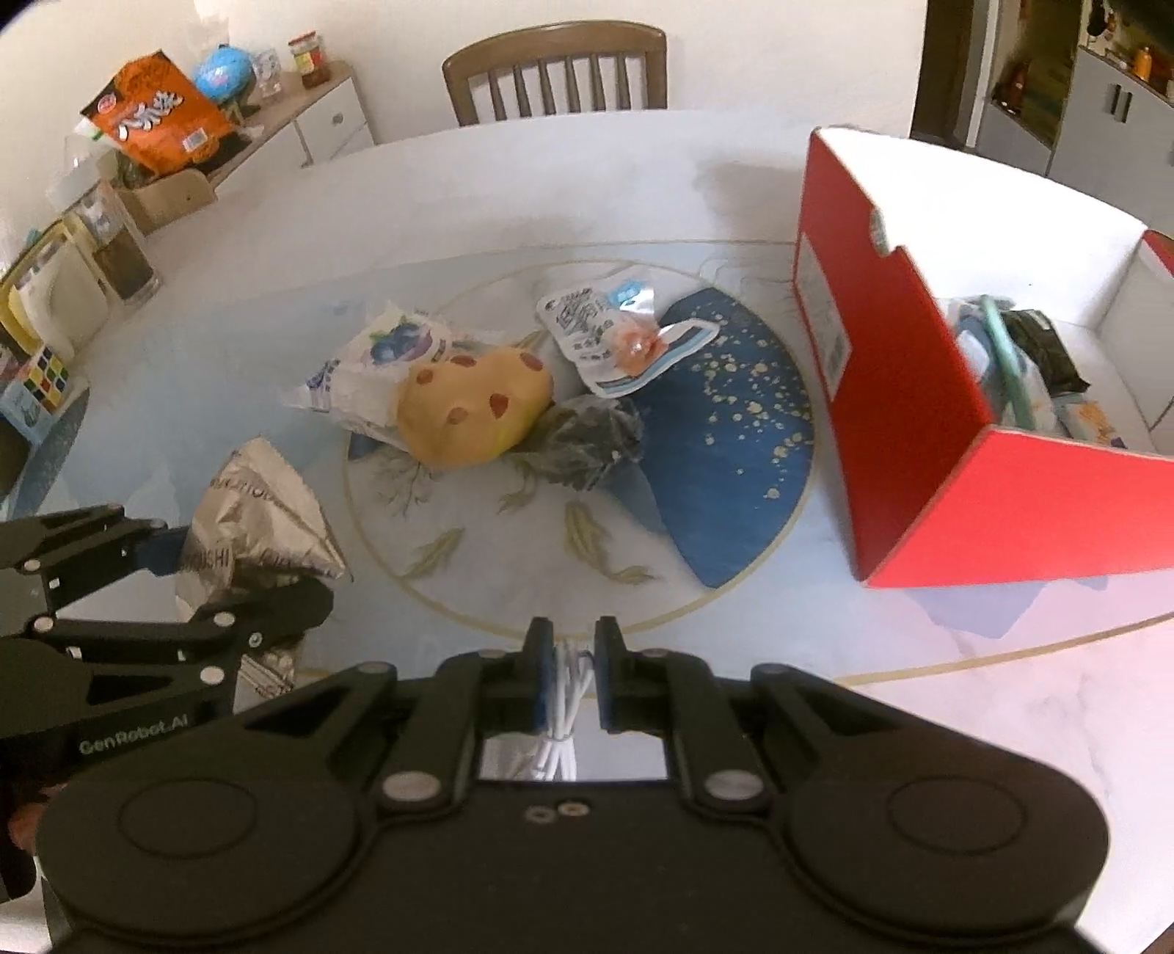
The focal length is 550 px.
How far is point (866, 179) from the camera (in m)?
0.222
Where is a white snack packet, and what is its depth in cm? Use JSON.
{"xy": [602, 330], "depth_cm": 26.6}
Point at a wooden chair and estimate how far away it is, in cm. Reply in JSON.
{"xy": [558, 45], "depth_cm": 77.5}
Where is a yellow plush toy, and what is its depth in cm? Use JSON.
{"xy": [469, 410], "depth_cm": 21.3}
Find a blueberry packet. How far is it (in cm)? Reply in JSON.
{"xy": [374, 360], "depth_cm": 23.7}
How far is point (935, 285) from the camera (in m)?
0.268
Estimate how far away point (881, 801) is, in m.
0.048
